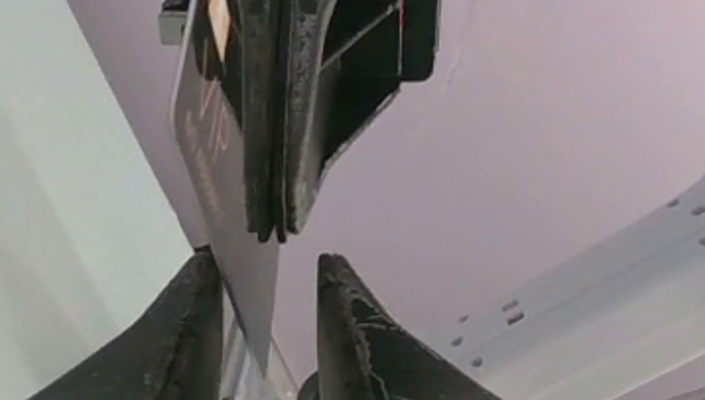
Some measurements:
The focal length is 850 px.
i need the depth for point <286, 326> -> The depth is 75.3 centimeters.
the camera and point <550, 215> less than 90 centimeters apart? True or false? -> True
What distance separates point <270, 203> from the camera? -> 16.3 centimeters from the camera.
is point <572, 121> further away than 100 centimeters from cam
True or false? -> False
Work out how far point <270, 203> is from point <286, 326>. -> Close to 60.2 centimeters.
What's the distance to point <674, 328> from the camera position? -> Depth: 37.3 centimeters.
